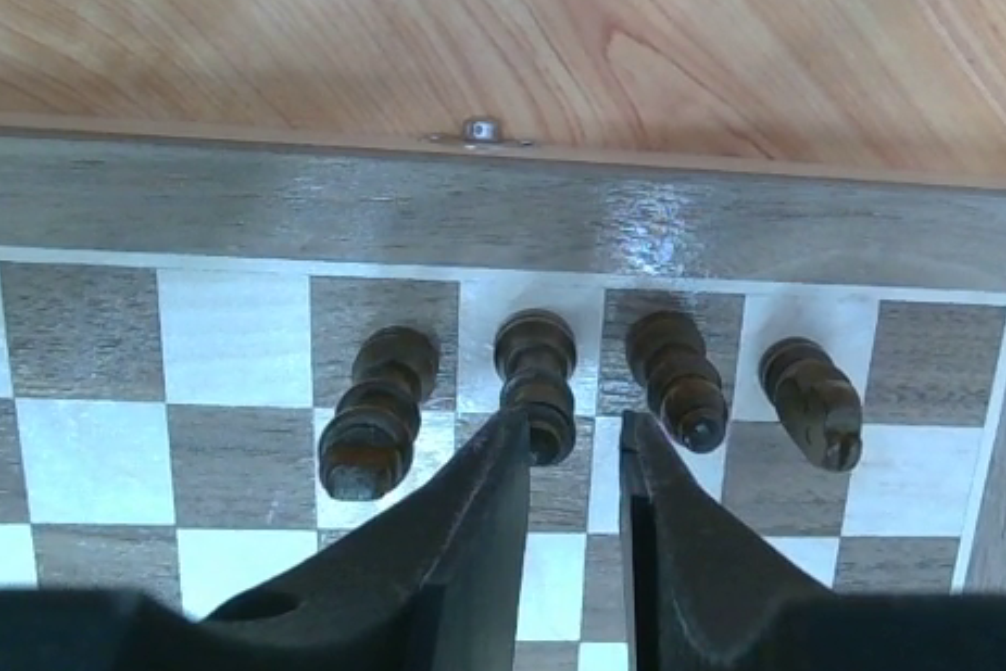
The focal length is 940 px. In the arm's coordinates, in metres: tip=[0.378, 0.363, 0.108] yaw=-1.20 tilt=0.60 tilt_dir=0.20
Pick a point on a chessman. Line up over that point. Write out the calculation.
Chessman: pixel (366, 441)
Going straight down, the gripper lands at: (564, 377)
Offset right in the picture ~ -0.034 m
Offset up in the picture ~ -0.004 m
Picture right, in the arm's axes = (cos(yaw), sin(yaw)) = (cos(-1.20), sin(-1.20)) = (0.362, -0.932)
Picture up, in the arm's axes = (-sin(yaw), cos(yaw)) = (0.932, 0.362)
Move = offset right * picture right + offset up * picture up = -0.034 * (0.362, -0.932) + (-0.004) * (0.932, 0.362) = (-0.016, 0.030) m
Target = tip + move = (0.378, 0.363) + (-0.016, 0.030) = (0.362, 0.393) m
Distance to move = sqrt((-0.016)**2 + 0.030**2) = 0.034 m
Lined up already (within 0.02 m)? 0.034 >= 0.02, so no
